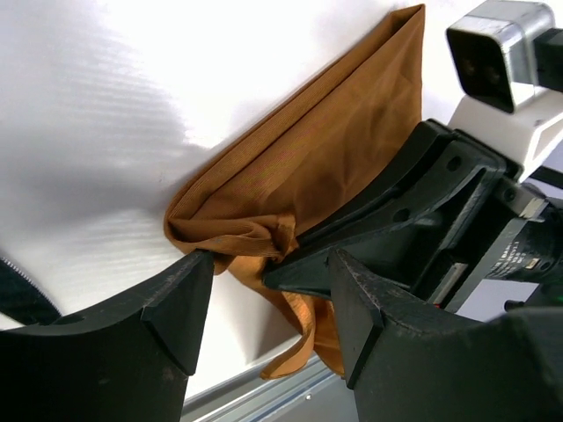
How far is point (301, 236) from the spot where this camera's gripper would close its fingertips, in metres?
0.043

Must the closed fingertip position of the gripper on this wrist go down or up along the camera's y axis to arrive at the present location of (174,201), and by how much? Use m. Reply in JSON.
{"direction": "up", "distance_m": 0.023}

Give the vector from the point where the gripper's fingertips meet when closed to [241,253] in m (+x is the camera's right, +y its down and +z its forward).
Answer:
(-0.014, 0.001, 0.009)

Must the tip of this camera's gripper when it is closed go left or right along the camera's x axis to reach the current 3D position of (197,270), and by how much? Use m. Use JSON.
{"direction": "left", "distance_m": 0.025}

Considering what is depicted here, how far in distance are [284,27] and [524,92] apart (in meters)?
0.112

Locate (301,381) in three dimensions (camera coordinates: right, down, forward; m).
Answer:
(0.021, 0.202, 0.416)

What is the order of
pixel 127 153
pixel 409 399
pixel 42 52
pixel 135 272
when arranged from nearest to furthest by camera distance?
1. pixel 409 399
2. pixel 42 52
3. pixel 127 153
4. pixel 135 272

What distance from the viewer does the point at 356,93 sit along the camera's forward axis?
200mm

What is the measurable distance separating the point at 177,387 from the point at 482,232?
0.150 meters

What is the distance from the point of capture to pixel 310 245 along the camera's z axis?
7.26 inches

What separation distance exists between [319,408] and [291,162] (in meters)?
0.464

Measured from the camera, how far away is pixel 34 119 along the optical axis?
0.379 feet

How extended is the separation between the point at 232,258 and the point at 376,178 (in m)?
0.089

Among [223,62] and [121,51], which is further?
[223,62]

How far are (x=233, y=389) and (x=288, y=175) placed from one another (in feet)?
0.715

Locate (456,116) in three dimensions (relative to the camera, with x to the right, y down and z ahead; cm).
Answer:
(9.4, -5.5, 18.7)

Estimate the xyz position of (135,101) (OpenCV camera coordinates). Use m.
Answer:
(-0.058, -0.045, 0.134)

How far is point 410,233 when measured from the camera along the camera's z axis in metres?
0.181

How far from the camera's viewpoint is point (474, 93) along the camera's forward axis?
17.9 cm

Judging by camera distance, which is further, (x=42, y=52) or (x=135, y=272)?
(x=135, y=272)

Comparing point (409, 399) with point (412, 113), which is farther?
point (412, 113)

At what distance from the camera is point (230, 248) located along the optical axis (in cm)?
15.5

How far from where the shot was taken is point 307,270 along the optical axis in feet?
0.607

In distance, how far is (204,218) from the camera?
0.175 m

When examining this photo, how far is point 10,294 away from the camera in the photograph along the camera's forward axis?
139mm

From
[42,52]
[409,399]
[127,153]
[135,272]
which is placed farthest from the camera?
[135,272]
